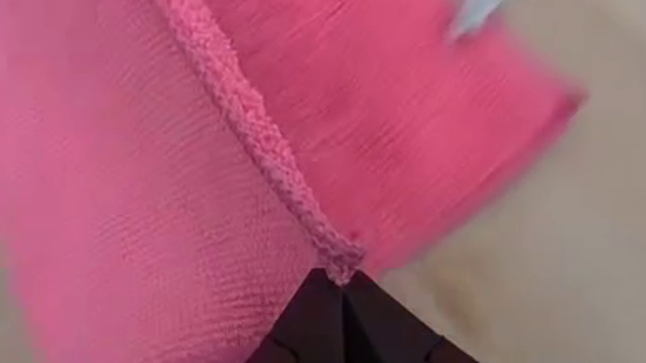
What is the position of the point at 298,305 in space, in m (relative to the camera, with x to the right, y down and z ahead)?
(-0.004, 0.020, 0.085)

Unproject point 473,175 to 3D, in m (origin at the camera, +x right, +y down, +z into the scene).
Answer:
(0.044, -0.002, 0.160)

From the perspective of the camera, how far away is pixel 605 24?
0.164 meters

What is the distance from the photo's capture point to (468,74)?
6.51 inches

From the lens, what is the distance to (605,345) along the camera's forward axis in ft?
0.493

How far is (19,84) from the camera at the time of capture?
0.590 feet

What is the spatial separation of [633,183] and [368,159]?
75 mm

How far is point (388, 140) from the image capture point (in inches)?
6.43

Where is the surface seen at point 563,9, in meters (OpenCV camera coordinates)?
(0.072, -0.052, 0.166)

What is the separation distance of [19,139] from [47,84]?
0.021 metres

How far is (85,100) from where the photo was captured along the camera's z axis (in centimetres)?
17.2

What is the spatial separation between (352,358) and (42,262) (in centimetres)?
13.0

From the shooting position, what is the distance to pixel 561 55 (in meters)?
0.164

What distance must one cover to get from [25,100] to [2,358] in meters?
0.087

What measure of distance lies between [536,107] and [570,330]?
65 millimetres

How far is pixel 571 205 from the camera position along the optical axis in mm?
157

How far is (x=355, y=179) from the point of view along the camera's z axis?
16.2 centimetres
